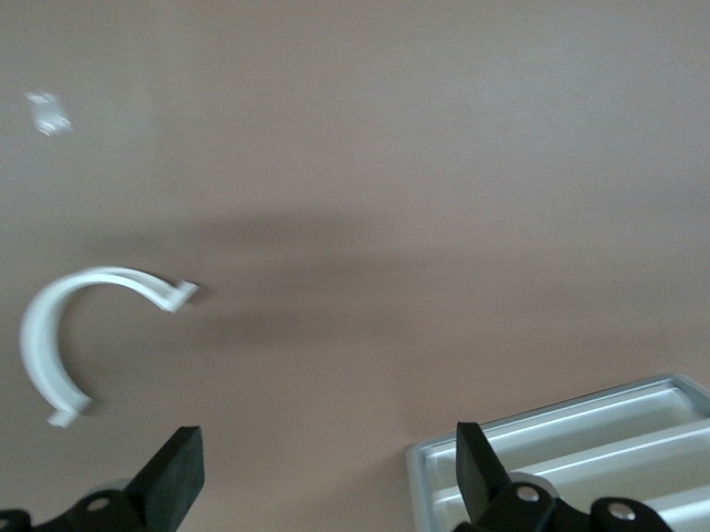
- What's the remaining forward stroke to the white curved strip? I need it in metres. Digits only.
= 0.238
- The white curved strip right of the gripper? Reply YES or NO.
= NO
